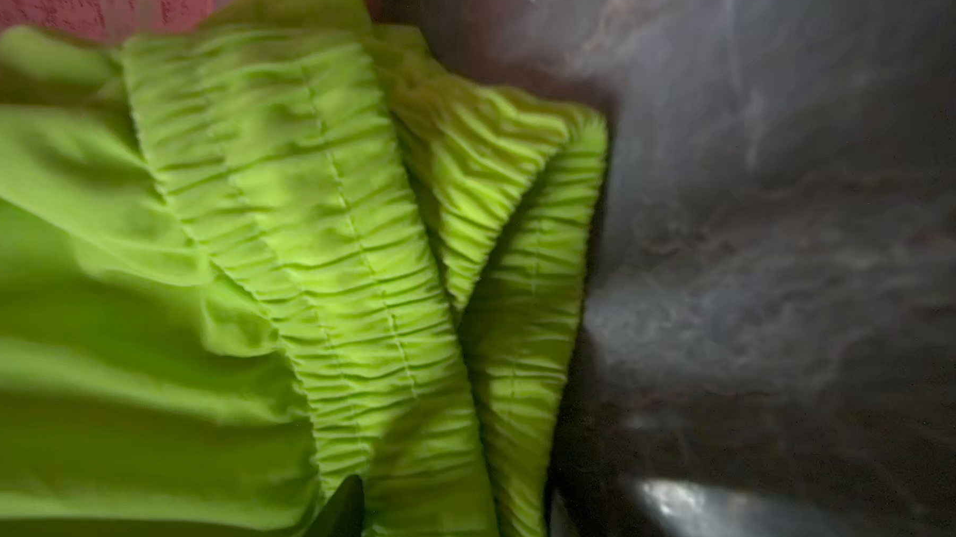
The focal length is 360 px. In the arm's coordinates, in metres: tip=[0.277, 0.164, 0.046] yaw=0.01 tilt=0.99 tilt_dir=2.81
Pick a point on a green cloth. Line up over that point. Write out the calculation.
Green cloth: at (265, 230)
Where the gripper would land: (445, 498)
Offset right in the picture: about -0.019 m
Offset up in the picture: about 0.065 m
Picture right, in the arm's axes = (cos(yaw), sin(yaw)) = (cos(0.01), sin(0.01)) = (1.000, 0.010)
Picture up, in the arm's axes = (-sin(yaw), cos(yaw)) = (-0.010, 1.000)
Move = offset right * picture right + offset up * picture up = -0.019 * (1.000, 0.010) + 0.065 * (-0.010, 1.000) = (-0.020, 0.065) m
New position = tip + move = (0.277, 0.164) + (-0.020, 0.065) = (0.257, 0.229) m
Distance to move = sqrt((-0.020)^2 + 0.065^2) = 0.068 m
Lined up before the move (within 0.02 m)? 0.068 >= 0.02, so no
